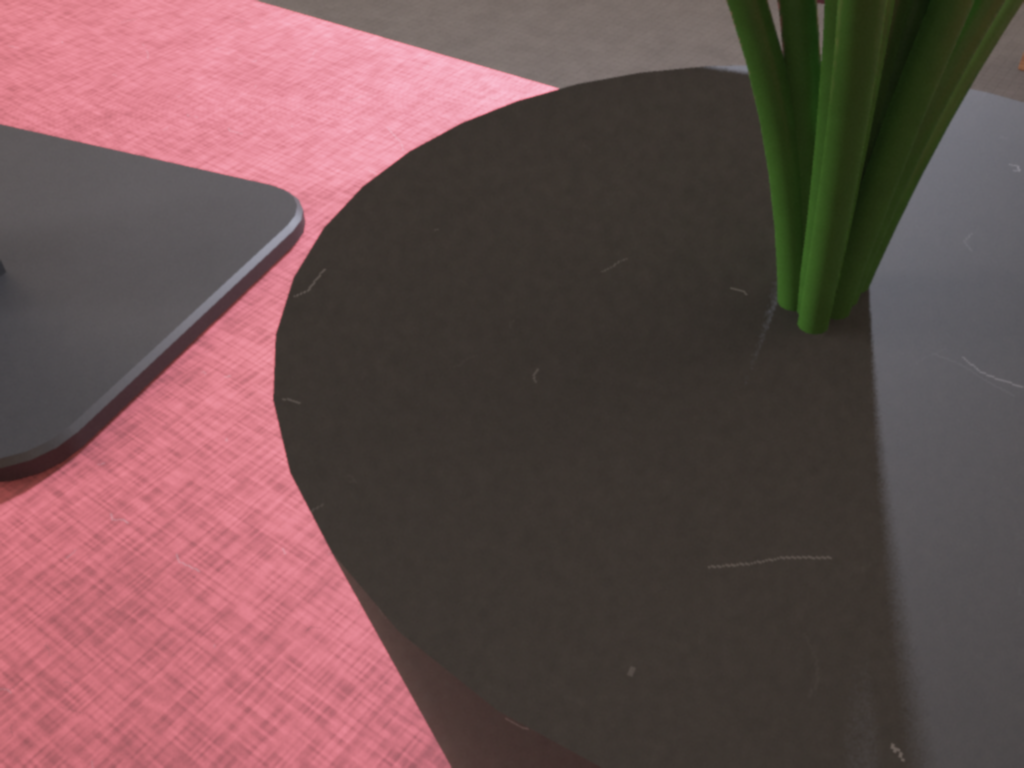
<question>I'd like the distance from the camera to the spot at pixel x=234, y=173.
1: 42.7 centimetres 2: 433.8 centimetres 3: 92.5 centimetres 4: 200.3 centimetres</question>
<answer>1</answer>
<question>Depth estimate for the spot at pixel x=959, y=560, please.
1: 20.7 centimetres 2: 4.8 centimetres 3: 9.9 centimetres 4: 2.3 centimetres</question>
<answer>3</answer>
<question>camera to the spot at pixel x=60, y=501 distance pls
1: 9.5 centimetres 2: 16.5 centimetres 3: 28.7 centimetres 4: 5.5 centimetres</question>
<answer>3</answer>
